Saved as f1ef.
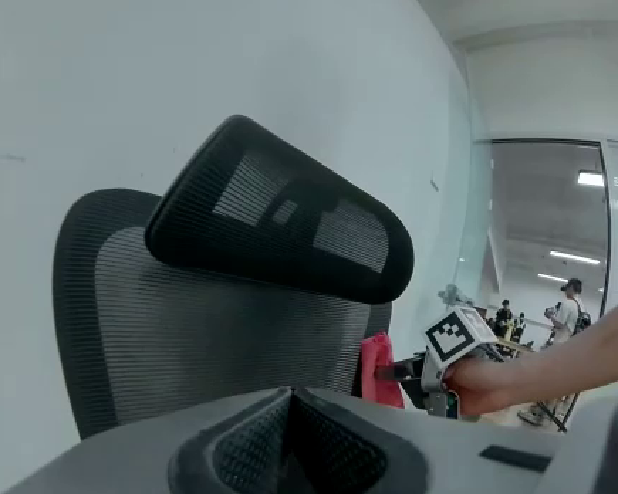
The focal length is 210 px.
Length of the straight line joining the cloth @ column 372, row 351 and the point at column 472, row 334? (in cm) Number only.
17.6
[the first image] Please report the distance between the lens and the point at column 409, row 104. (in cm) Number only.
68.4
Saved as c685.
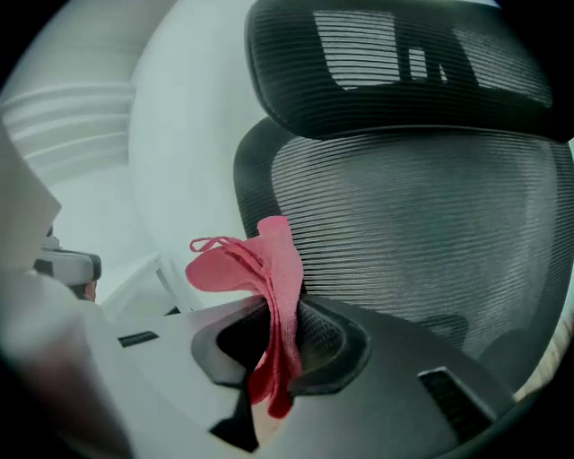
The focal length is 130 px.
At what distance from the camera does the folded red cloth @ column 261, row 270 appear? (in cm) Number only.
9.7
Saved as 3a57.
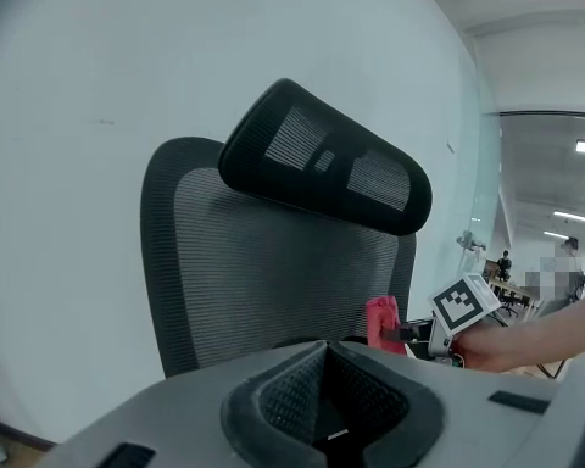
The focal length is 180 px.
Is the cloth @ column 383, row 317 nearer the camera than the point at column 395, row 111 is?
Yes
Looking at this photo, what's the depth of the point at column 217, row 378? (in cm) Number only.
6.4
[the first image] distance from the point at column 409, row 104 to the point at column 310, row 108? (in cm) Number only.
49.9
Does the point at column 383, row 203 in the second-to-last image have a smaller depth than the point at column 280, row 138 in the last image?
Yes
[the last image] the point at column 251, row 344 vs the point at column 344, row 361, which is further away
point at column 251, row 344
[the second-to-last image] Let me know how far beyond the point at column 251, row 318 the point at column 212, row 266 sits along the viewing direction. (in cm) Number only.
4.5
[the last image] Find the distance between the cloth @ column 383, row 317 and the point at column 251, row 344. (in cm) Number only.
22.9
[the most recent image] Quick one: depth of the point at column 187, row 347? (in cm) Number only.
19.2
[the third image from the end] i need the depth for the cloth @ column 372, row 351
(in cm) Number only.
34.8
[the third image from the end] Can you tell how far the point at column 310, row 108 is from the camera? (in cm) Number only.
41.6
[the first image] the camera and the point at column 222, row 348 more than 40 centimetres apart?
No
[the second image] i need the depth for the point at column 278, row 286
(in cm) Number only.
8.7
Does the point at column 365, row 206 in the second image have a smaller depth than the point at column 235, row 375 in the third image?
No
